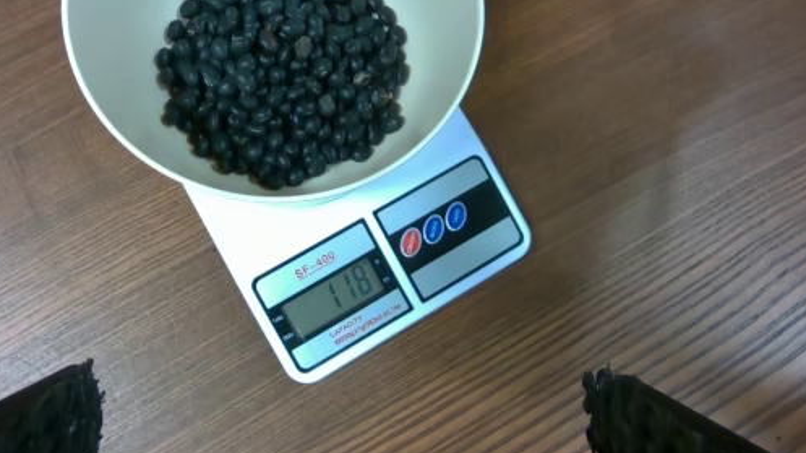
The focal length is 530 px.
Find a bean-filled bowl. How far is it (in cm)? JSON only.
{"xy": [274, 36], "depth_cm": 25.7}
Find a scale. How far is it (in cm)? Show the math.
Pixel: (349, 265)
Edge pixels: (241, 290), (487, 155)
Size in pixels = √((487 − 241)² + (290 − 155)²) = 281 px
Actual size ≈ 15.1 cm
Depth = focal length × actual size ÷ size in pixels = 530 × 15.1 ÷ 281 = 28.5 cm
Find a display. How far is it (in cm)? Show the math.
Pixel: (325, 304)
Edge pixels: (290, 324), (375, 273)
Size in pixels = √((375 − 290)² + (324 − 273)²) = 99 px
Actual size ≈ 5.1 cm
Depth = focal length × actual size ÷ size in pixels = 530 × 5.1 ÷ 99 = 27.3 cm
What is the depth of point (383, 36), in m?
0.269
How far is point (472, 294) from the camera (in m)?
0.301
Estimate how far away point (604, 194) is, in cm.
31.7
